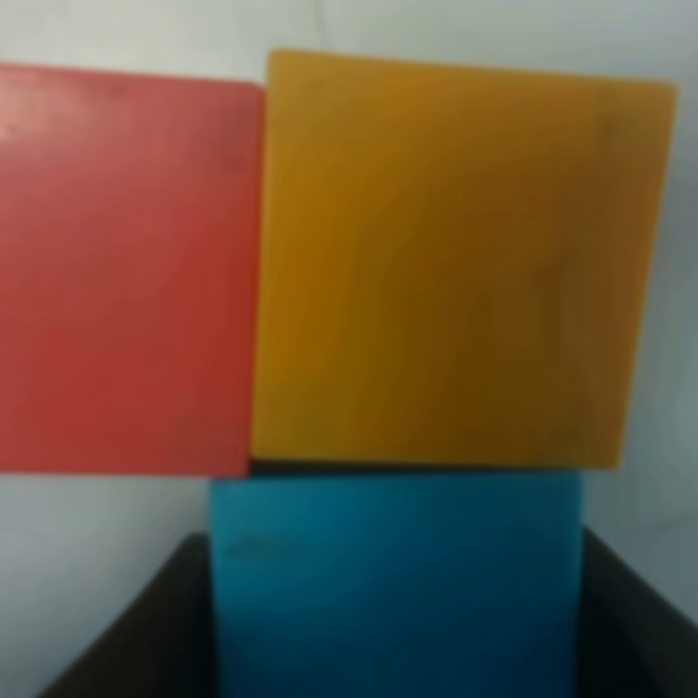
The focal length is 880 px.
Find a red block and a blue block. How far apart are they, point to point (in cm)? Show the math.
Red block: pixel (69, 214), depth ~ 8.7 cm
Blue block: pixel (371, 585), depth ~ 10.0 cm
Offset in the image plane ~ 5.0 cm
Depth offset = 10.0 - 8.7 = 1.3 cm
Total distance = sqrt(offset in the image plane**2 + depth offset**2) = sqrt(5.0**2 + 1.3**2) = 5.2 cm
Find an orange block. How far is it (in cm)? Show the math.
Location: (463, 214)
Edge pixels: (440, 463), (474, 69)
Size in pixels = sqrt((474 - 440)**2 + (463 - 69)**2) = 395 px
Physical size ~ 3.9 cm
Depth = focal length * physical size / size in pixels = 880 * 3.9 / 395 = 8.7 cm
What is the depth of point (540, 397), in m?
0.091
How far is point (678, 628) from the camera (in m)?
0.092
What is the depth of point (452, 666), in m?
0.103
